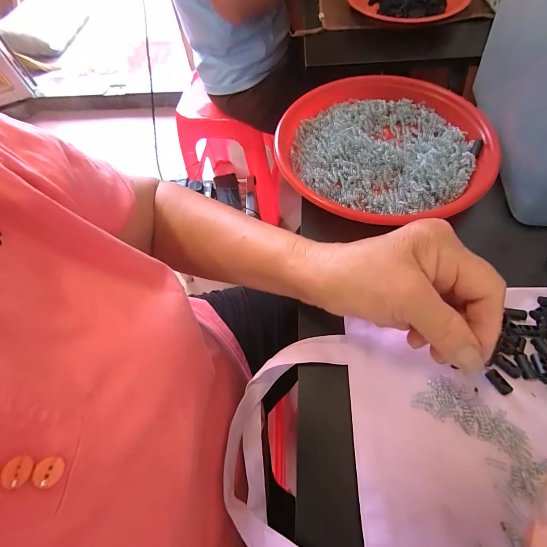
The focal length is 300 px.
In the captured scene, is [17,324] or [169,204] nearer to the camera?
[17,324]

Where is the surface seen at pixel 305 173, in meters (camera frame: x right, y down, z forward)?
(0.037, -0.116, 0.342)

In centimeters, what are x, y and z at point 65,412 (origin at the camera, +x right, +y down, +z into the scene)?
(-10.5, 7.0, 15.0)

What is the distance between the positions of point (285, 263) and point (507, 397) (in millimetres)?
197

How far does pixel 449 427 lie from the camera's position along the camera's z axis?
218 millimetres

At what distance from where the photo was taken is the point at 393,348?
0.795ft

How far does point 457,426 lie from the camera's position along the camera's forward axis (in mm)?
218

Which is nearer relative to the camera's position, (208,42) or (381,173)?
(381,173)

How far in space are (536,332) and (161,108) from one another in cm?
199.0

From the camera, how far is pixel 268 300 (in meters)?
0.48

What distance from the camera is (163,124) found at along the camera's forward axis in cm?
178.0

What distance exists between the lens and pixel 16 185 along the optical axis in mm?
151

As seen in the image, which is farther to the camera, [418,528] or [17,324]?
[418,528]

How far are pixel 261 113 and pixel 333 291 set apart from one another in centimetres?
78.7

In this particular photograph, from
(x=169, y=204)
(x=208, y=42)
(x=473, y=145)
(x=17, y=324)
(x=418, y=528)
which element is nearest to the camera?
(x=17, y=324)

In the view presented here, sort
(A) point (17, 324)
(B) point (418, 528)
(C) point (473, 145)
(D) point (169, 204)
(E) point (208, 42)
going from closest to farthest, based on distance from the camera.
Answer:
1. (A) point (17, 324)
2. (B) point (418, 528)
3. (D) point (169, 204)
4. (C) point (473, 145)
5. (E) point (208, 42)

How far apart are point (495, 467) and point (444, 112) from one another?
382 mm

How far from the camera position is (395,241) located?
0.578 ft

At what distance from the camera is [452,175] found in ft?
1.05

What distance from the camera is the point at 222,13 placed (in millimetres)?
591

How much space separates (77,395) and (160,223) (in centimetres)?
17.7

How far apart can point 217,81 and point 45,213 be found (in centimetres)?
78.1

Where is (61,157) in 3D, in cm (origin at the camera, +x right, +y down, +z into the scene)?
(-13.4, -7.3, 18.7)
